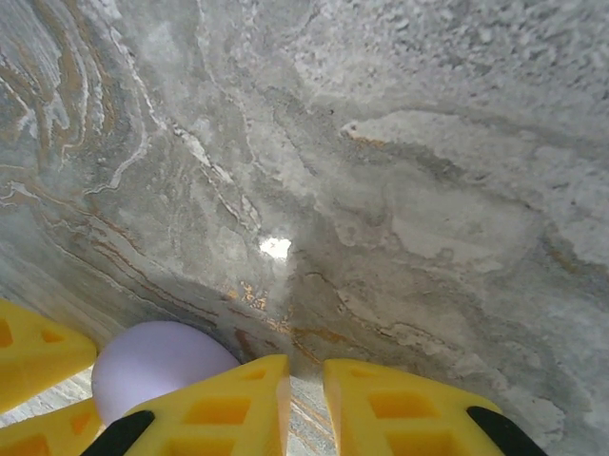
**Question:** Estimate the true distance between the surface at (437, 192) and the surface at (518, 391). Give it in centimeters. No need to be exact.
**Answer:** 5 cm.

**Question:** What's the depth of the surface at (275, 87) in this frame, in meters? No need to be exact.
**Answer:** 0.07 m.

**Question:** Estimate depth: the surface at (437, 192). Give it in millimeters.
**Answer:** 67 mm.

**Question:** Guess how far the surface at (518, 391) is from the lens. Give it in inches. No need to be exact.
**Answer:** 3 in.

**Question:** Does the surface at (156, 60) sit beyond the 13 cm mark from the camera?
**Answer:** No.

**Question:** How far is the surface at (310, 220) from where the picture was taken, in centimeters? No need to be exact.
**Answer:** 8 cm.

